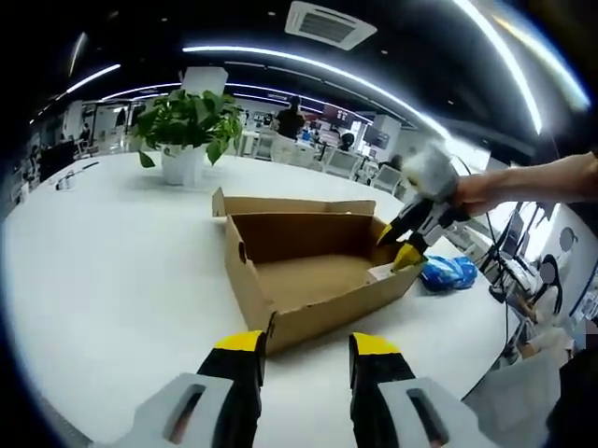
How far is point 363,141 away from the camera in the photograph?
314.8cm

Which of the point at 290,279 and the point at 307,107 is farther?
the point at 307,107

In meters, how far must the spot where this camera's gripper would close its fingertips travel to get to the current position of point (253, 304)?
0.071

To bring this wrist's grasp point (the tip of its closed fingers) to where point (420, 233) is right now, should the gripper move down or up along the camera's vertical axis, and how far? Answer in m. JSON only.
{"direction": "up", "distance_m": 0.063}

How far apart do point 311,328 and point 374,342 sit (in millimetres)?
111

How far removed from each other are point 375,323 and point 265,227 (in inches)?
8.49

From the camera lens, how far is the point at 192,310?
0.654 ft

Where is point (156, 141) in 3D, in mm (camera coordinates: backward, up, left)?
(-359, 272, 406)

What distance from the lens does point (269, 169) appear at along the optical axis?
852 millimetres

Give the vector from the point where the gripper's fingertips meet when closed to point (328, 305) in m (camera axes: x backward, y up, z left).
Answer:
(-0.054, -0.009, -0.022)

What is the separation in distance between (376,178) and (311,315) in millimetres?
3040

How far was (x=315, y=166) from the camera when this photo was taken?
116.80 inches

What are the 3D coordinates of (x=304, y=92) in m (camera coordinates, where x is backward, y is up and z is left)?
(-4.414, 4.257, 0.094)

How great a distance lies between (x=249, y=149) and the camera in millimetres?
2951

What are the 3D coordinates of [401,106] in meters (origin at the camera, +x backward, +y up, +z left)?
(-3.560, 3.318, -2.297)

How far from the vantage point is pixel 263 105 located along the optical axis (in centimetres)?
472.8

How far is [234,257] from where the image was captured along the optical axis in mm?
221

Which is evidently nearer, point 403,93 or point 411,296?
point 411,296

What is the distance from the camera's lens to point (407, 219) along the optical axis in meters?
0.305

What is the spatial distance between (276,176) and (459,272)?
0.729m

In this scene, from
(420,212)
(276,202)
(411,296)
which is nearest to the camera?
(420,212)

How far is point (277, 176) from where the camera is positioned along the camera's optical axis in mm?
768

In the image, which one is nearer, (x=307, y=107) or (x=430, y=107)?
(x=430, y=107)

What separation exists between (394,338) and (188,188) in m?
0.607

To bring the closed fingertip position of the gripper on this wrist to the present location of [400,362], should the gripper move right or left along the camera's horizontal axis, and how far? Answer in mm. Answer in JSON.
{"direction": "right", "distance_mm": 45}

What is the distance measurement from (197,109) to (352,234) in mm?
462

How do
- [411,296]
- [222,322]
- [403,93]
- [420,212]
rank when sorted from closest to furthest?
[222,322], [420,212], [411,296], [403,93]
